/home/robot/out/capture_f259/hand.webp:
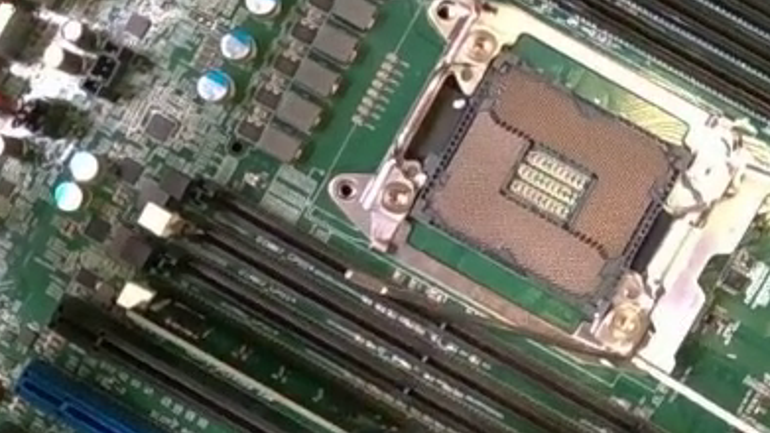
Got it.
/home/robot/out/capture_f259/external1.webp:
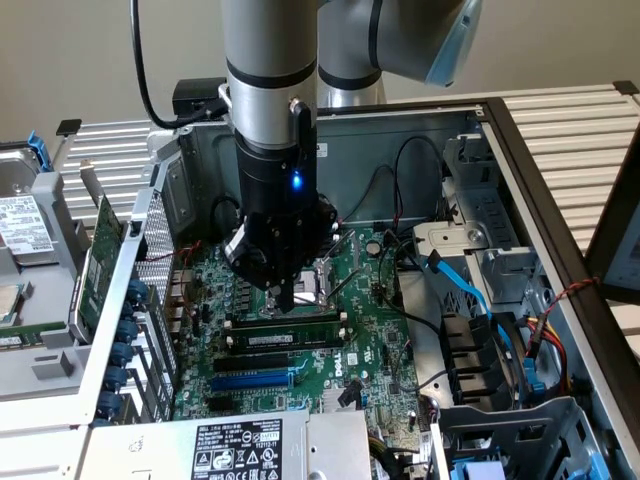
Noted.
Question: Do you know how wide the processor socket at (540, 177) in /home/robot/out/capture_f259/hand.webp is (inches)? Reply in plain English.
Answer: 3.4 in or so.

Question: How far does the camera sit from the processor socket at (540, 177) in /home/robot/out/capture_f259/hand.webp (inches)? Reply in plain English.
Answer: That's 8.4 in.

